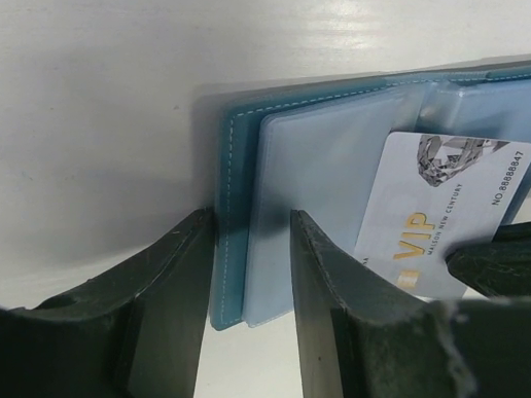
In this shot from the gripper camera, is the card holder seen at 321,140 misaligned by more than 1.6 centimetres from the direction the gripper points?
[A] Yes [B] No
[A] Yes

Judging by the photo, is the whitish VIP card left of the gripper fingertips or right of them?
[A] left [B] right
[B] right

Would the gripper's fingertips stop short of the whitish VIP card on a forward move of 0.86 centimetres?
[A] No [B] Yes
[B] Yes

